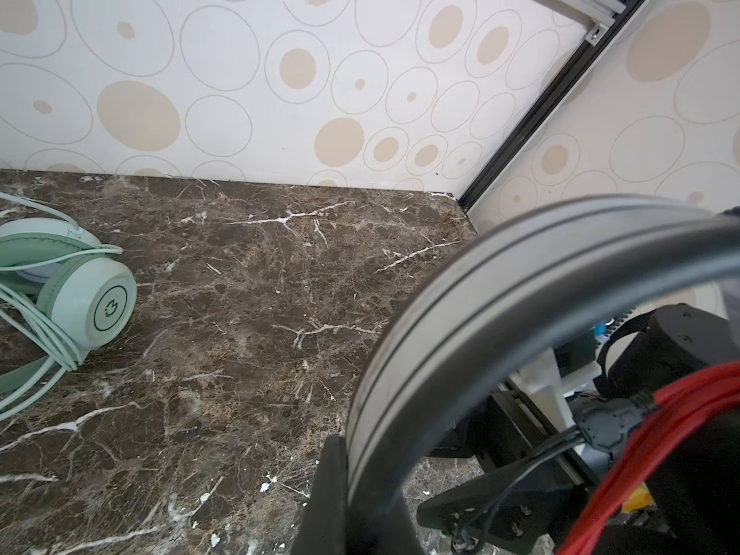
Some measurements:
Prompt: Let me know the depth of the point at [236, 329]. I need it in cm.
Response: 44.0 cm

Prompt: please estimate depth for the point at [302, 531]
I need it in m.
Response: 0.058 m

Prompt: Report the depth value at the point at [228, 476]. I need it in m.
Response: 0.349 m

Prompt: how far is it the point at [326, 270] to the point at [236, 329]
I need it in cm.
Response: 18.5 cm

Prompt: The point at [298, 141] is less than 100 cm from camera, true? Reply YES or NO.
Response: YES

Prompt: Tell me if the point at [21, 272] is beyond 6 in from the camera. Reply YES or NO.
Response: YES

